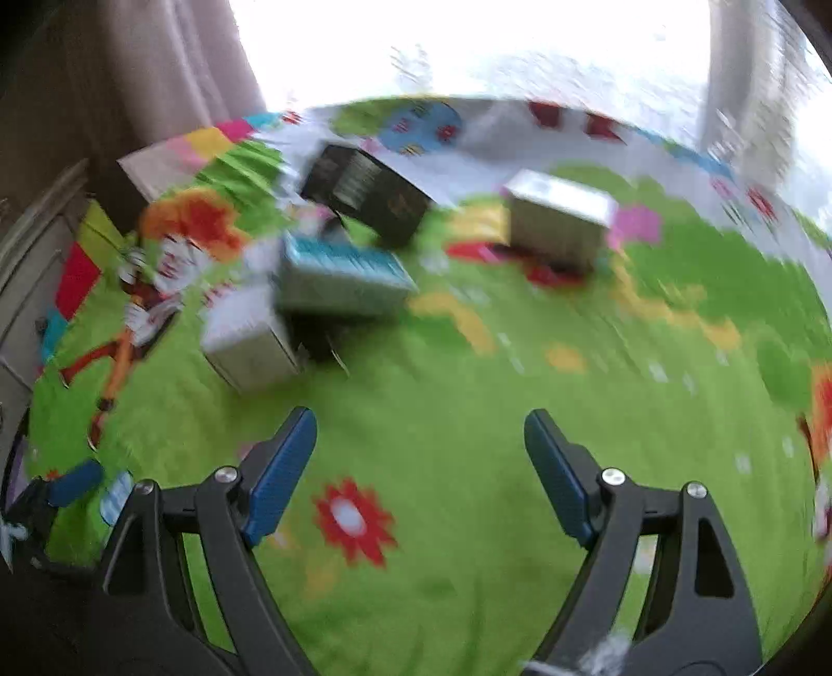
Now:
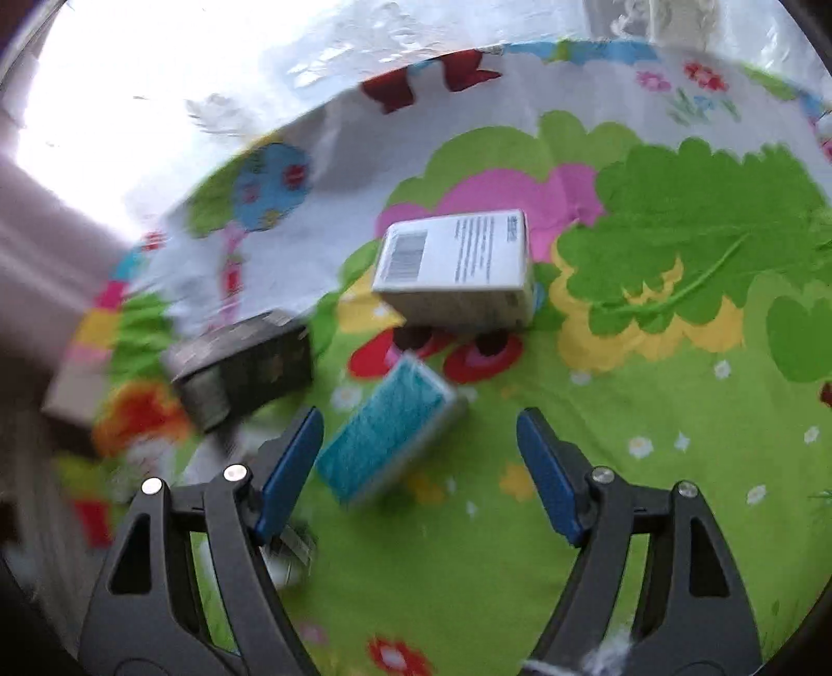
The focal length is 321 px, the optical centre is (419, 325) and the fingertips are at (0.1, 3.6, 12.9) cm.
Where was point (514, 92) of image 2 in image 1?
[626, 154]
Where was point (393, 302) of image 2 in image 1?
[511, 208]
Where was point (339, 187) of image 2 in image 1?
[478, 155]
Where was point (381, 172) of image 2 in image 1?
[514, 159]
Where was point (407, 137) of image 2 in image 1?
[543, 147]
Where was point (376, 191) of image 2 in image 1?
[504, 168]
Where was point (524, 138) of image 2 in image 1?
[622, 181]
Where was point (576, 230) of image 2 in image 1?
[638, 243]
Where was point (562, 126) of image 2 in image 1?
[649, 186]
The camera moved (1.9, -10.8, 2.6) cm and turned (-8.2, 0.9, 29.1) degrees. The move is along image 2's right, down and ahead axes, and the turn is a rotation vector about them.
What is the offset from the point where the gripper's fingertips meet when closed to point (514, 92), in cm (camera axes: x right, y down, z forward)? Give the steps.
In image 1: (626, 154)
Lens distortion: too large to triangulate
Depth ≈ 17.3 cm
Right of the camera ≈ 6.6 cm
Down from the camera ≈ -16.3 cm
From the fingertips = (right, down, depth) - fingertips = (6.6, -16.3, 17.3) - (0.1, 3.6, 12.9) = (6.5, -19.9, 4.4) cm
Between the fingers? no
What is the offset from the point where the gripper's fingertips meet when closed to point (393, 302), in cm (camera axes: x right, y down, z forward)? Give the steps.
In image 1: (511, 208)
Lens distortion: too large to triangulate
Depth ≈ 15.0 cm
Right of the camera = (x - centre x) × depth / focal length = (393 - 419) × 15.0 / 321 = -1.2 cm
Down from the camera = (y - centre y) × depth / focal length = (302 - 325) × 15.0 / 321 = -1.1 cm
From the fingertips = (right, down, depth) - fingertips = (-1.2, -1.1, 15.0) - (0.1, 3.6, 12.9) = (-1.3, -4.7, 2.1) cm
Between the fingers? no
